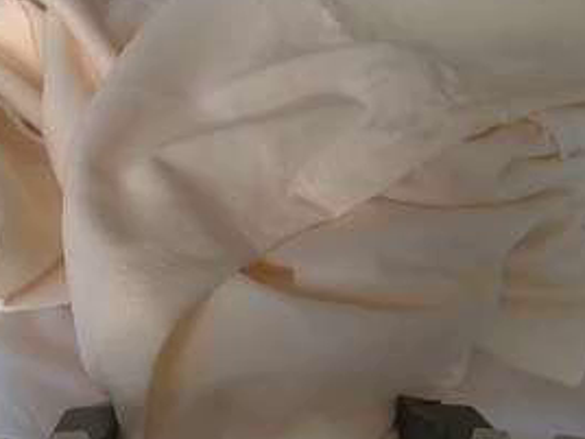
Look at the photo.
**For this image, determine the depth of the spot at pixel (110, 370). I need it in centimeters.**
19.6 centimeters.

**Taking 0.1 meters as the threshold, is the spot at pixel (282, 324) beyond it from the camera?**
Yes.

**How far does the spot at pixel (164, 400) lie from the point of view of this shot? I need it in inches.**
7.8 inches.

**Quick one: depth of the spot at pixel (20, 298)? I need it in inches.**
8.9 inches.

